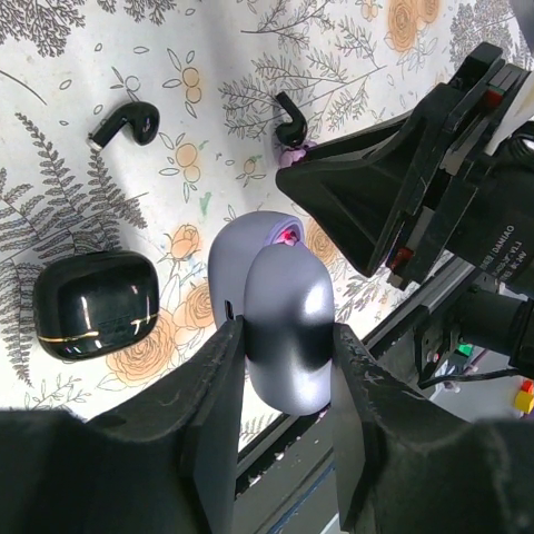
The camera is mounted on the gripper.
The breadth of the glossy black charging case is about 2.0 inches.
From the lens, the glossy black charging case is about 7.6 inches away.
